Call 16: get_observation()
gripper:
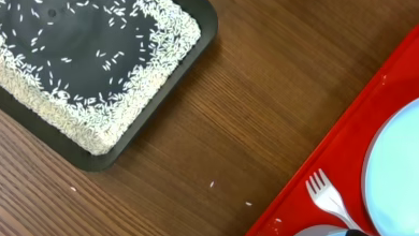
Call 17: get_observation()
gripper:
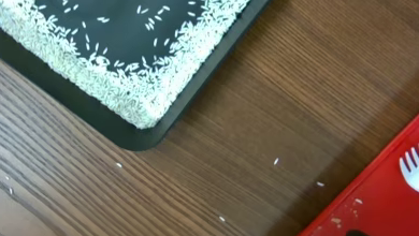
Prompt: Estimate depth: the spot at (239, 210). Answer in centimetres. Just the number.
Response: 32

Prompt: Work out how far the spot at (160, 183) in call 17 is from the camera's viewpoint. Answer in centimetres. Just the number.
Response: 31

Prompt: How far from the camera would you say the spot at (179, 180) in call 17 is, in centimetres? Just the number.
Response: 31

